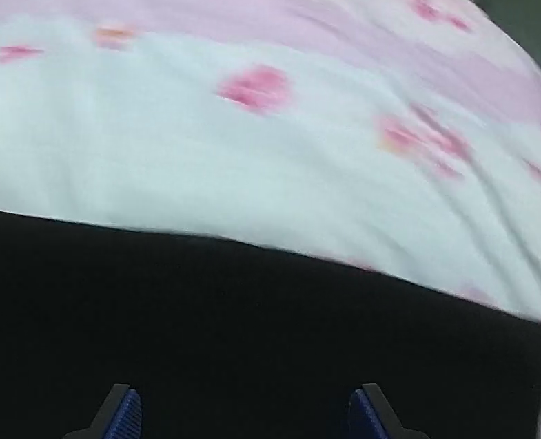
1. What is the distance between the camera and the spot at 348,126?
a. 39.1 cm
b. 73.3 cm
a. 39.1 cm
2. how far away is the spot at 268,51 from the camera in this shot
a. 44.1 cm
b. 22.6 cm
a. 44.1 cm
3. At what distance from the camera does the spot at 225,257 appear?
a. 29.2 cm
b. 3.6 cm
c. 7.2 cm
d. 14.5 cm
a. 29.2 cm
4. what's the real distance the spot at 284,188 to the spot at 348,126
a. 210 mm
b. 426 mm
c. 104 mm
c. 104 mm
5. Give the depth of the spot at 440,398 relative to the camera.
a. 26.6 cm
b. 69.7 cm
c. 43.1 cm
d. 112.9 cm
a. 26.6 cm
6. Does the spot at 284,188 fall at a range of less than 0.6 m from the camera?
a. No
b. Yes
b. Yes
